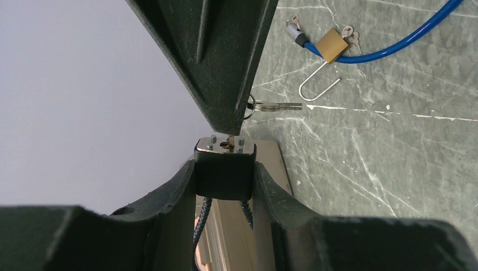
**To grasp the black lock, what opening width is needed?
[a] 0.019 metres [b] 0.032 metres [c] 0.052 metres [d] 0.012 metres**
[b] 0.032 metres

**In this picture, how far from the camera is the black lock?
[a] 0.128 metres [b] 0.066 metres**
[a] 0.128 metres

